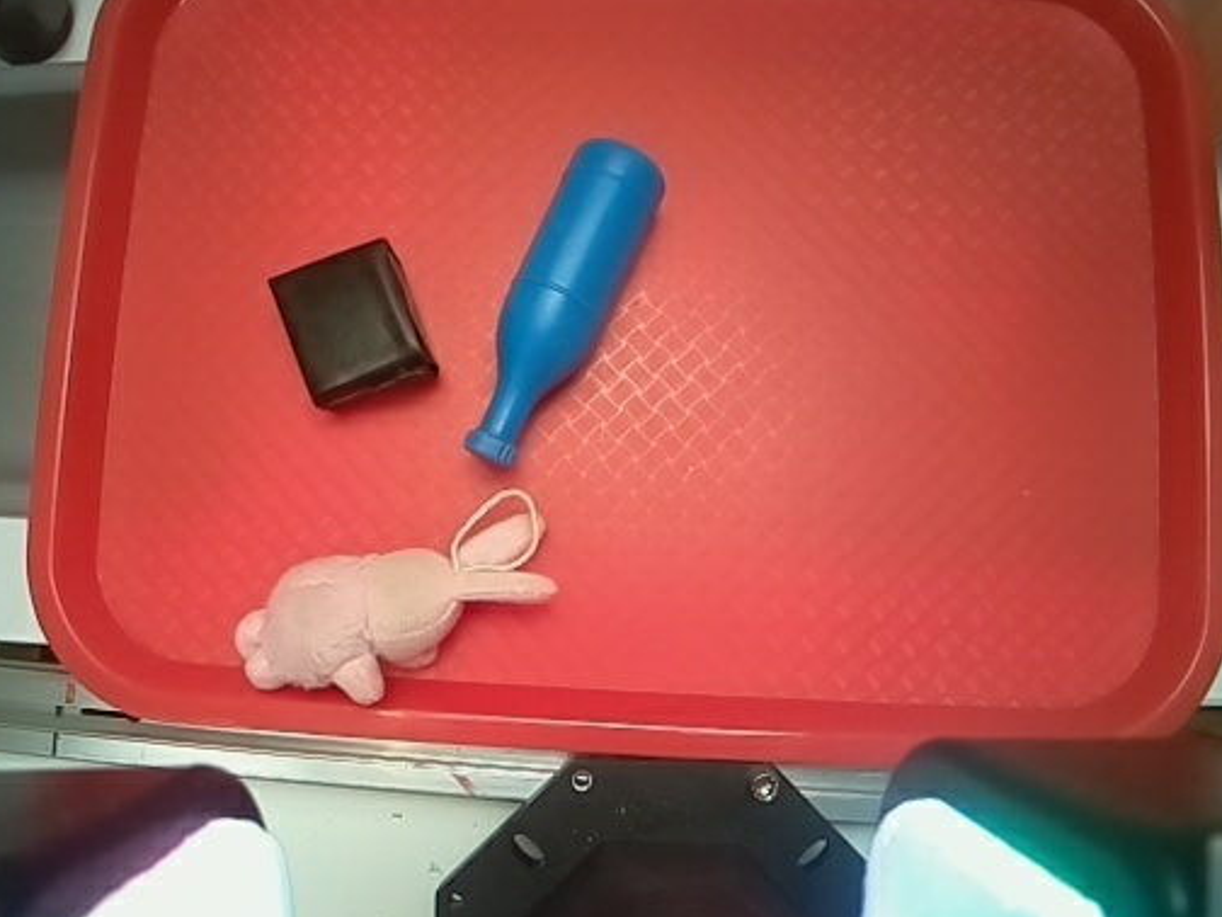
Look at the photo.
> Length of the blue bottle at (x=563, y=292)? Measure in cm. Digits only.
12.0
> What gripper opening do I need for the box at (x=357, y=321)? Measure in cm. Digits only.
4.4
> What is the distance between the pink plush rabbit at (x=372, y=614) and the box at (x=357, y=321), measured point to point? Measure in cm. Digits only.
10.3
> Quick one: is the blue bottle at (x=563, y=292) under 2 centimetres wide?
no
> Length of the straight line joining the tray at (x=1169, y=302) and the blue bottle at (x=563, y=292)? Measure in cm. Digits only.
23.1
> Checking: how far is the pink plush rabbit at (x=372, y=614) from my camera right now? Measure in cm. Digits only.
25.9
